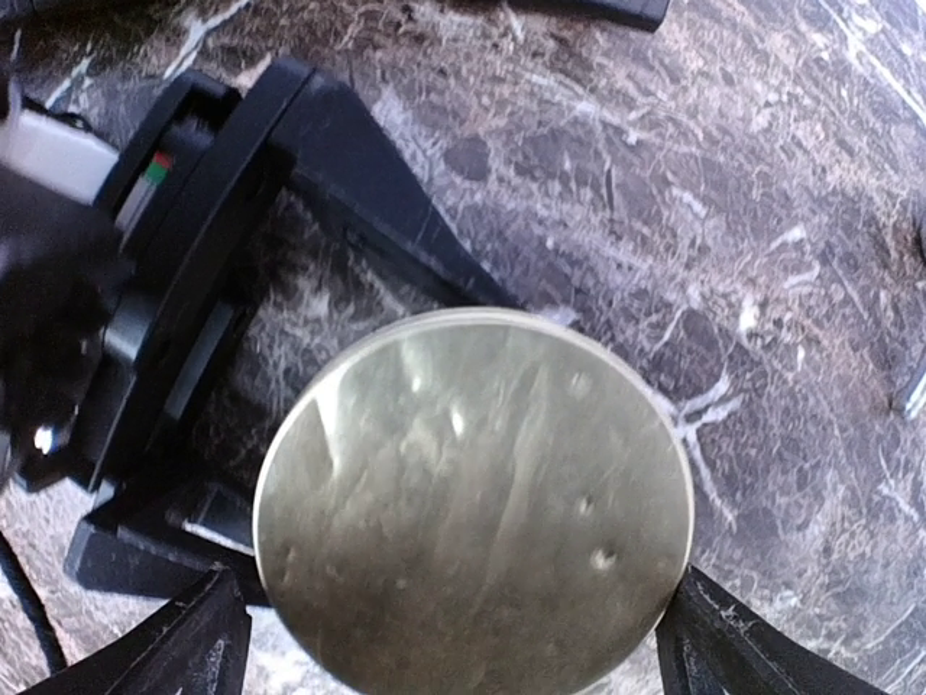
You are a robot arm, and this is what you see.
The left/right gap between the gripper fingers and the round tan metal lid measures 0.4cm right.
